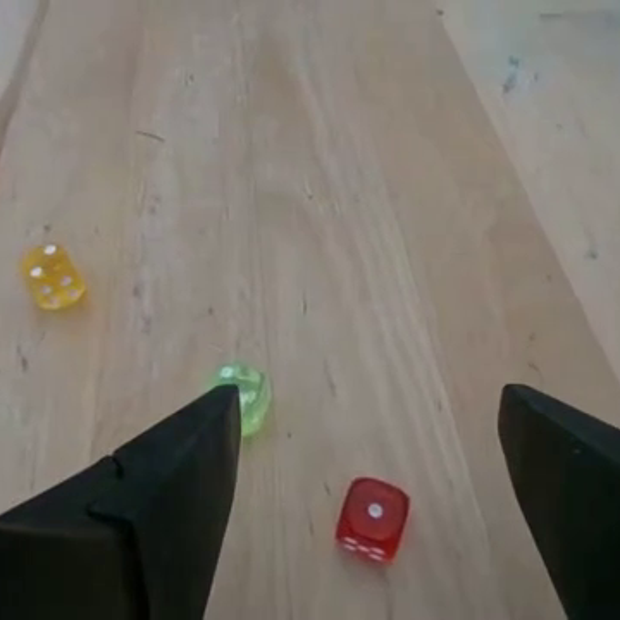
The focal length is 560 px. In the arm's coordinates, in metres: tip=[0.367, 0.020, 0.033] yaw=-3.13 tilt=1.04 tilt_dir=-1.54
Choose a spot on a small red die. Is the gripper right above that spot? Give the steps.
Small red die: at (374, 519)
Where the gripper would land: (361, 473)
Gap right in the picture ≈ 0.002 m
Gap up in the picture ≈ -0.014 m
Picture right, in the arm's axes = (cos(yaw), sin(yaw)) = (cos(-3.13), sin(-3.13)) = (-1.000, -0.012)
Picture up, in the arm's axes = (-sin(yaw), cos(yaw)) = (0.012, -1.000)
Move = gap right × picture right + gap up × picture up = 0.002 × (-1.000, -0.012) + (-0.014) × (0.012, -1.000) = (-0.002, 0.014) m
Target = tip + move = (0.367, 0.020) + (-0.002, 0.014) = (0.365, 0.034) m
Length of the move = √((-0.002)² + 0.014²) = 0.014 m
Lined up (within 0.02 m)? 0.014 < 0.02, so yes
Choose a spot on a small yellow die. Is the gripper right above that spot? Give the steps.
Small yellow die: at (52, 274)
Where the gripper would land: (361, 473)
Gap right in the picture ≈ -0.084 m
Gap up in the picture ≈ 0.051 m
Picture right, in the arm's axes = (cos(yaw), sin(yaw)) = (cos(-3.13), sin(-3.13)) = (-1.000, -0.012)
Picture up, in the arm's axes = (-sin(yaw), cos(yaw)) = (0.012, -1.000)
Move = gap right × picture right + gap up × picture up = -0.084 × (-1.000, -0.012) + 0.051 × (0.012, -1.000) = (0.085, -0.050) m
Target = tip + move = (0.367, 0.020) + (0.085, -0.050) = (0.452, -0.030) m
Length of the move = √(0.085² + (-0.050)²) = 0.099 m
Lined up (within 0.02 m)? 0.099 ≥ 0.02, so no
